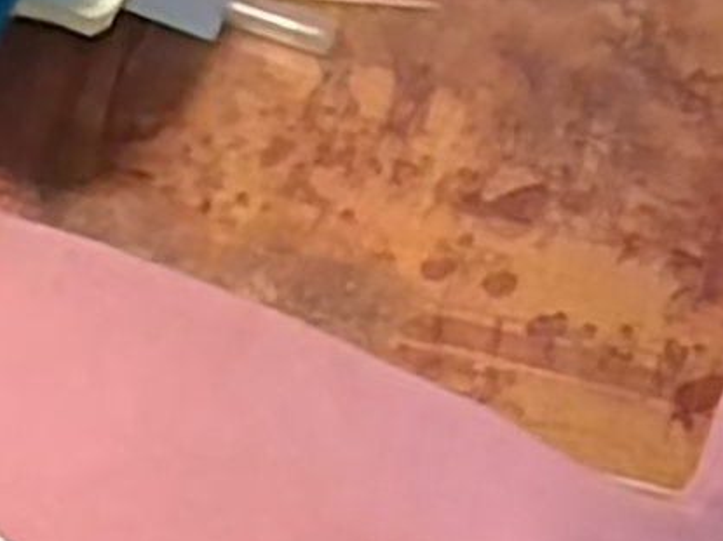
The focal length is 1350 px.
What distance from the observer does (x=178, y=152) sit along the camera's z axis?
452 millimetres

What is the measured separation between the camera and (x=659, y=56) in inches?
18.45

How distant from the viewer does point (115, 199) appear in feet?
1.450

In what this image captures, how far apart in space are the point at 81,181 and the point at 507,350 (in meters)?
0.150

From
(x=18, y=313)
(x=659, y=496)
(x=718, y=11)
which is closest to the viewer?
(x=659, y=496)

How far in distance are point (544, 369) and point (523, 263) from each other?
0.038 m

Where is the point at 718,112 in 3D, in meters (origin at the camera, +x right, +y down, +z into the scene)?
(0.122, -0.054, 0.456)

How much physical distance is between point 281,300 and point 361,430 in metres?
0.057

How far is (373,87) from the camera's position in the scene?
0.465 metres

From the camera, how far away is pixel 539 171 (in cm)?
44.3

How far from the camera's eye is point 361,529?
37.0 centimetres

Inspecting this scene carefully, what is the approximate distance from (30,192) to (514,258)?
157 millimetres

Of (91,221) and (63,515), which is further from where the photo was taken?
(91,221)

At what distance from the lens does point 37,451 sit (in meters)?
0.388

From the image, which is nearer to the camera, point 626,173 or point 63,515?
point 63,515

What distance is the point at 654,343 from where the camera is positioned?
407 millimetres

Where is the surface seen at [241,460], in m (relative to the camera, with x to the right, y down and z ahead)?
(-0.034, 0.054, 0.385)

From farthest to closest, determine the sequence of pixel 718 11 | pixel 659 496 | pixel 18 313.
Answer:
pixel 718 11
pixel 18 313
pixel 659 496

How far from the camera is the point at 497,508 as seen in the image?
0.364 meters

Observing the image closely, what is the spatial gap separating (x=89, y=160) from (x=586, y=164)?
162mm

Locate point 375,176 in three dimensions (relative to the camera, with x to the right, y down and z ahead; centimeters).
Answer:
(0.5, -3.1, 44.5)

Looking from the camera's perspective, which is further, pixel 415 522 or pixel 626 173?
pixel 626 173

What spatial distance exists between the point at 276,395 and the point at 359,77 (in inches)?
5.09
